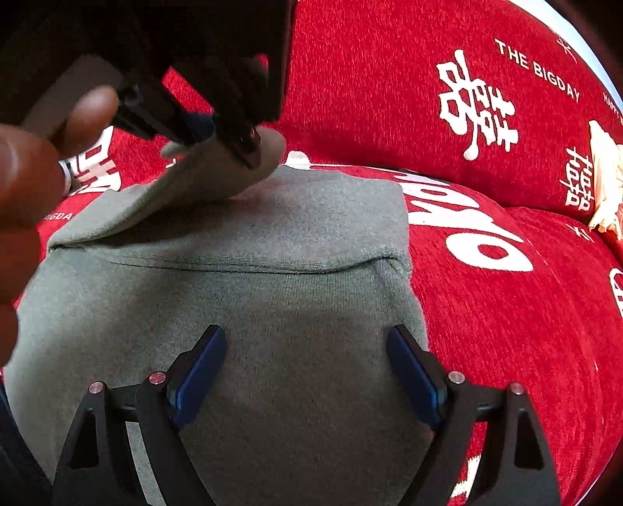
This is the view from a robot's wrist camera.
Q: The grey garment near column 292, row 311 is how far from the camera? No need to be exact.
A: The grey garment near column 292, row 311 sits about 131 millimetres away.
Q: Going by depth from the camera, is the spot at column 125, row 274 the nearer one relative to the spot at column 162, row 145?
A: yes
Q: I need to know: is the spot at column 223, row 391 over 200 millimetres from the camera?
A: no
